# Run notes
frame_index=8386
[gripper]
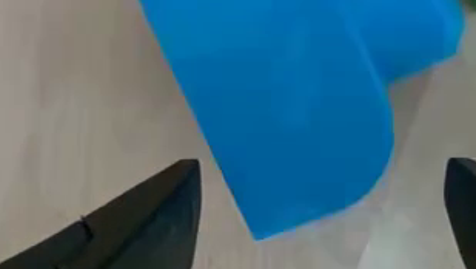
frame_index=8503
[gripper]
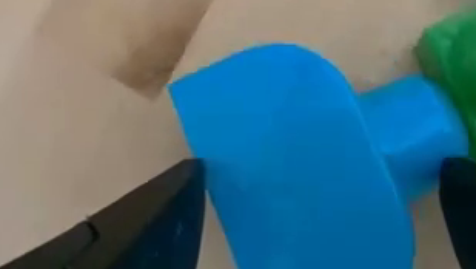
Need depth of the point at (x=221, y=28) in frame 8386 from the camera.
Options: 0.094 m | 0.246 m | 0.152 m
0.094 m
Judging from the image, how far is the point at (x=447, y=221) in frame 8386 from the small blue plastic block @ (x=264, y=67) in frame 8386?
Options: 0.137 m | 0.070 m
0.070 m
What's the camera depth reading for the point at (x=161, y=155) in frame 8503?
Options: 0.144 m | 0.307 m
0.144 m
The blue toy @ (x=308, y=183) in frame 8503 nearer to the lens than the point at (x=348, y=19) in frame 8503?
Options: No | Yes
Yes
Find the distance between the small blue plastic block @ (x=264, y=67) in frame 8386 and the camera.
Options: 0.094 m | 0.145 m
0.094 m
